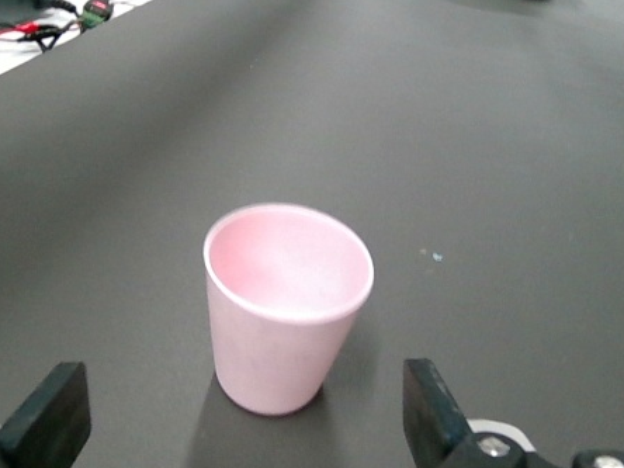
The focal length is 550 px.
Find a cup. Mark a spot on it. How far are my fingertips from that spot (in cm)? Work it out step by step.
Where the fingertips would meet: pixel (248, 397), depth ~ 16.4 cm
Cup: pixel (288, 270), depth ~ 28.5 cm
Forward = object depth - fingertip depth = 28.5 - 16.4 = 12.1 cm
Right of the fingertips ~ 1.3 cm
Down from the fingertips ~ -2.1 cm
Distance = sqrt(forward**2 + right**2 + down**2) = sqrt(12.1**2 + 1.3**2 + (-2.1)**2) = 12.3 cm
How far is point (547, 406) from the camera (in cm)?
29.2
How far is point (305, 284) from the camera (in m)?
0.28
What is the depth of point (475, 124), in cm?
58.9
